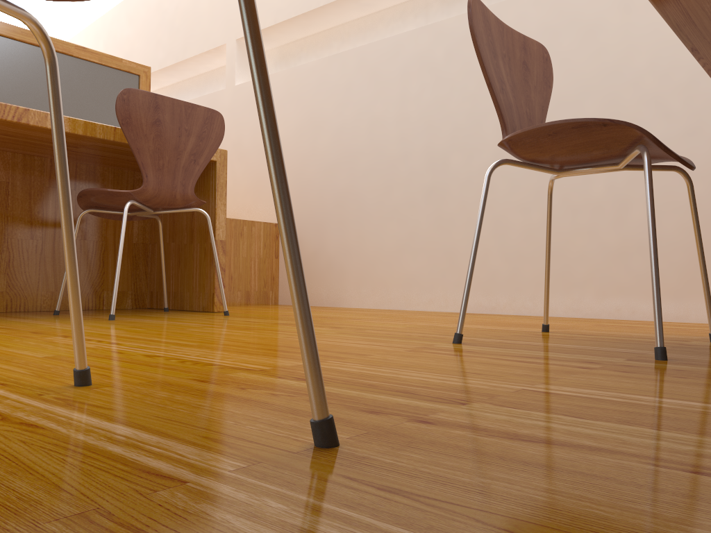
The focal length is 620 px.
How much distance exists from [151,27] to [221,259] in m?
2.46

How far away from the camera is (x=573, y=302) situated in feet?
7.10

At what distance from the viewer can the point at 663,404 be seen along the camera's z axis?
59 centimetres

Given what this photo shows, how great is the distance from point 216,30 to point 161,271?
1748mm

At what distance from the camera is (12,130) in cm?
184

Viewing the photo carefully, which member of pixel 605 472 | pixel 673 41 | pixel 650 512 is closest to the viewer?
pixel 650 512

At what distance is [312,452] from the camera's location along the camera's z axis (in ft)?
1.34

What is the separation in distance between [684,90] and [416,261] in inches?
45.3

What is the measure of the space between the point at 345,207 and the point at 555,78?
3.55ft

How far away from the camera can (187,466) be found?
0.38m

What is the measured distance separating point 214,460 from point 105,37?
4.70 meters

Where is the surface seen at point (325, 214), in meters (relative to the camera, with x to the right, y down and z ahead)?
(-0.14, -0.25, 2.95)

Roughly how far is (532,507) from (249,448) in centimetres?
19

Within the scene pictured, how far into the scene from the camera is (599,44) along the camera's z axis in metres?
2.13

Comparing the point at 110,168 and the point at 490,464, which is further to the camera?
the point at 110,168

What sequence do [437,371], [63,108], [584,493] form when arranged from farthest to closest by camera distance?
1. [63,108]
2. [437,371]
3. [584,493]

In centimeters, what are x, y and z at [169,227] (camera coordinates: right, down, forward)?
(-74, -15, 245)

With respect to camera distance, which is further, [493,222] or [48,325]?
[493,222]

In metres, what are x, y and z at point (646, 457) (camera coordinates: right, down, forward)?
(0.19, 0.13, 0.41)

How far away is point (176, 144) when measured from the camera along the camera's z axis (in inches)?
76.3

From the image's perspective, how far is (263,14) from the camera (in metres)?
3.29

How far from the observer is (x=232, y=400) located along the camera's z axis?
0.59 m

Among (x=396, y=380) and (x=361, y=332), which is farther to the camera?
(x=361, y=332)
